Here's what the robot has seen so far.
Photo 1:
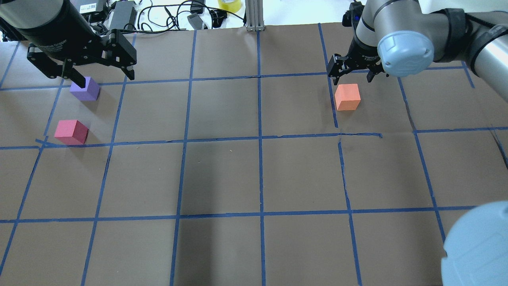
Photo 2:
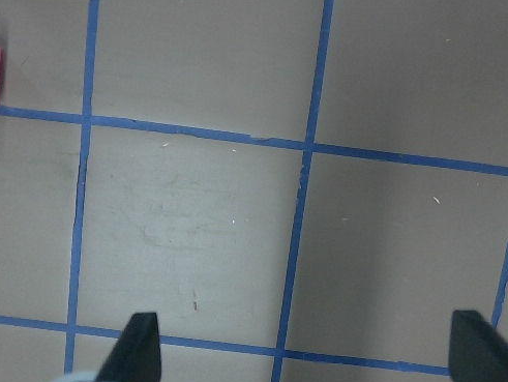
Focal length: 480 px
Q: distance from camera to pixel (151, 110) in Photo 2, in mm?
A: 513
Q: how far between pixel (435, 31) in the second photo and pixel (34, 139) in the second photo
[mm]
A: 444
